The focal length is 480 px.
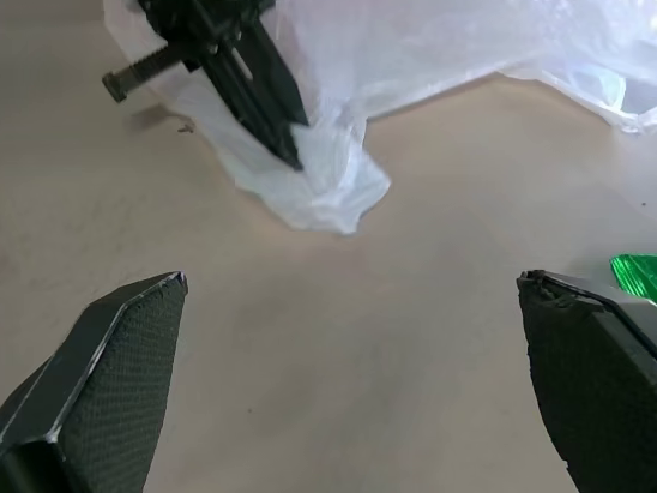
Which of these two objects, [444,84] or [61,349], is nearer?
[61,349]

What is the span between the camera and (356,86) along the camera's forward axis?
29.0 cm

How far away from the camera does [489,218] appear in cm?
27.7

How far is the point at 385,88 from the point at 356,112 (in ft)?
0.102

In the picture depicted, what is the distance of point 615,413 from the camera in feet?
0.228

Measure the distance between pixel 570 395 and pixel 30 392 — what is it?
0.271 feet

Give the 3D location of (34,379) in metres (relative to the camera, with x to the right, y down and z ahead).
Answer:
(-0.040, 0.018, 0.062)

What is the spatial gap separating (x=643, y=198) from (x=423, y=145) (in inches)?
6.42

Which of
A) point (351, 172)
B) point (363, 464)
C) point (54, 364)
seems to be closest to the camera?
point (54, 364)

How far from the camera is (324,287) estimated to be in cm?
22.2

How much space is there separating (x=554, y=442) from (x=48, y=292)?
0.191m

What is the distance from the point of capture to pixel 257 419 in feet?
0.569

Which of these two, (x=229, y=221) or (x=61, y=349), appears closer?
(x=61, y=349)

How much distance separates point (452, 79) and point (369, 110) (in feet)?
0.247

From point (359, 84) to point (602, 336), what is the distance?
0.248 meters

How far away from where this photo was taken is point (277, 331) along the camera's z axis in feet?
0.667

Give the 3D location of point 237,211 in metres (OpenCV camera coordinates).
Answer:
(-0.045, -0.017, 0.235)

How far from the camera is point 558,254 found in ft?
0.910

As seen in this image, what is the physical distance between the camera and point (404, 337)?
217 millimetres

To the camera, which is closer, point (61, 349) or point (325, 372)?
point (61, 349)

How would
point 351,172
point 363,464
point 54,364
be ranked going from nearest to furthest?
point 54,364 < point 363,464 < point 351,172

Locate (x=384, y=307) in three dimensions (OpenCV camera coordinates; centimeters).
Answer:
(2.6, 2.9, 22.4)

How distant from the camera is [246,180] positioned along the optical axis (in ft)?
0.799
